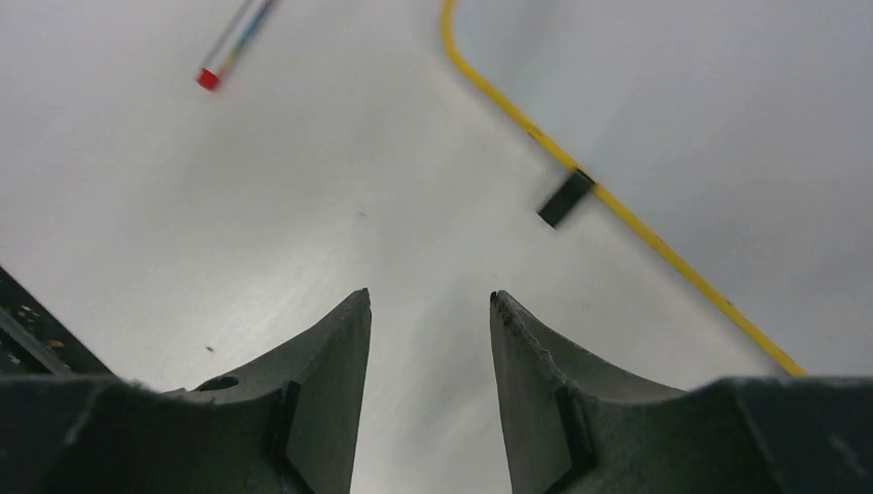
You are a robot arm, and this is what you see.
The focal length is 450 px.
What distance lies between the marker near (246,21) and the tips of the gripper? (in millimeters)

200 mm

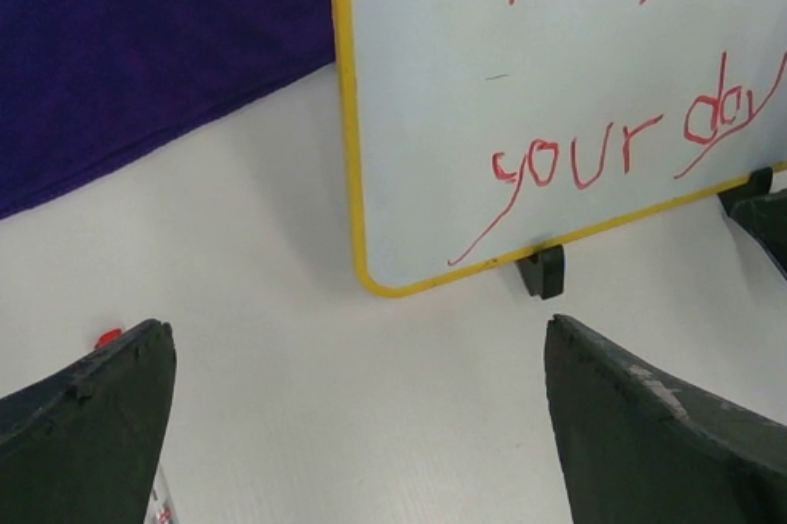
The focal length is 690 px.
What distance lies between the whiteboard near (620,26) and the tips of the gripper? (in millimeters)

222 mm

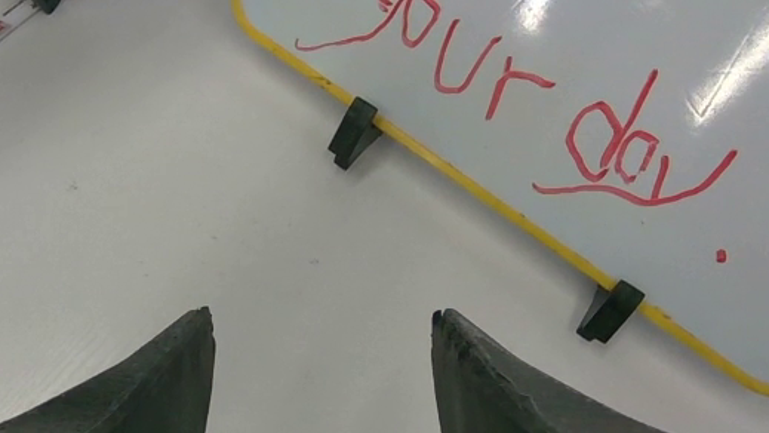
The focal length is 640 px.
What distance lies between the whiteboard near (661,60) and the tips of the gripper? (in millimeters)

212 mm

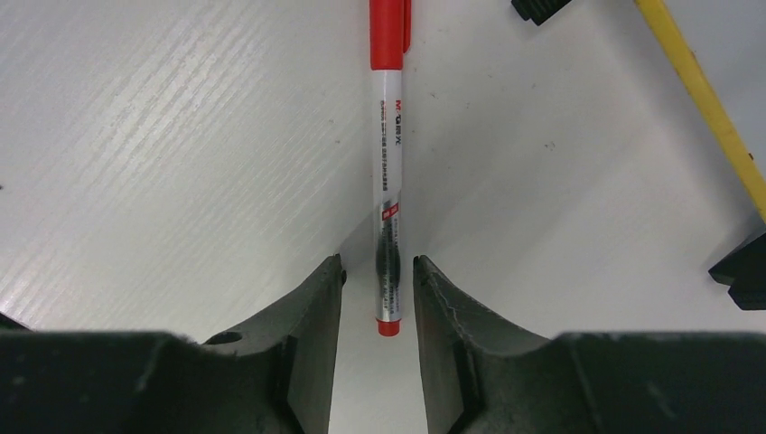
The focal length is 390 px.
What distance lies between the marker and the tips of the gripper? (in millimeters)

28 mm

